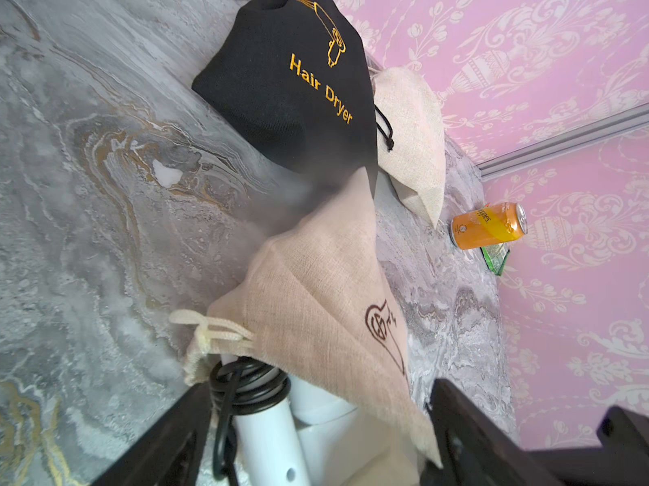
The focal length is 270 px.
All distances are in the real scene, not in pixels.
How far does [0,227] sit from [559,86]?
2.651ft

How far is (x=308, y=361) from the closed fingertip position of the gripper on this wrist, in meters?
0.043

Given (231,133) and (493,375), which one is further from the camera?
(493,375)

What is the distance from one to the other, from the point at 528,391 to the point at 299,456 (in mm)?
716

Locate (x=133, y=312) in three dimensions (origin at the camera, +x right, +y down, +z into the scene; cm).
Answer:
(-12.7, 4.3, 18.1)

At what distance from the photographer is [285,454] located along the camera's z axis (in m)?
0.153

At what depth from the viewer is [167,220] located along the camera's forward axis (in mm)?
205

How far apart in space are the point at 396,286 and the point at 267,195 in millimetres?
223

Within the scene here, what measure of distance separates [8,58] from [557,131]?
918 mm

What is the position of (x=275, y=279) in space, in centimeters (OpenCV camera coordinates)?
(-3.2, 2.2, 17.4)

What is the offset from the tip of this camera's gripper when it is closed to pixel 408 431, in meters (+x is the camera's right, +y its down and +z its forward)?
(0.036, 0.026, 0.022)

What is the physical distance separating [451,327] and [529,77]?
47.4cm

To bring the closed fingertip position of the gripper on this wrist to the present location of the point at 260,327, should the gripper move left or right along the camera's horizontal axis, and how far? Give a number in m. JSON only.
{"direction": "left", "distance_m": 0.035}

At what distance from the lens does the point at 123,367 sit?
0.173 meters

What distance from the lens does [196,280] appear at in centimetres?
21.1

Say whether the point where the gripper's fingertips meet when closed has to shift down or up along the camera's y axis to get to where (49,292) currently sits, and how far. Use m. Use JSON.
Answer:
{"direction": "up", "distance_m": 0.022}

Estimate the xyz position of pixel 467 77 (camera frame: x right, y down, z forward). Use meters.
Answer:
(0.278, -0.305, 0.532)

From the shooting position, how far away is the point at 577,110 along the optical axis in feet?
1.964

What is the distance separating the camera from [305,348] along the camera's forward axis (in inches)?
5.60

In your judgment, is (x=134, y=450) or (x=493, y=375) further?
(x=493, y=375)

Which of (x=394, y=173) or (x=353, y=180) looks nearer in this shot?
(x=353, y=180)

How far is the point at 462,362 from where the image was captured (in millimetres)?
480

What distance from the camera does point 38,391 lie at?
0.147 metres

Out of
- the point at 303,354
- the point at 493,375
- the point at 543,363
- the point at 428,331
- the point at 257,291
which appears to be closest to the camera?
the point at 303,354

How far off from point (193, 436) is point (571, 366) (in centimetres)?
79.5

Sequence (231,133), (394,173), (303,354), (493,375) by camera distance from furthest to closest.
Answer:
(493,375) > (394,173) > (231,133) > (303,354)

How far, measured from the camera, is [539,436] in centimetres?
61.4
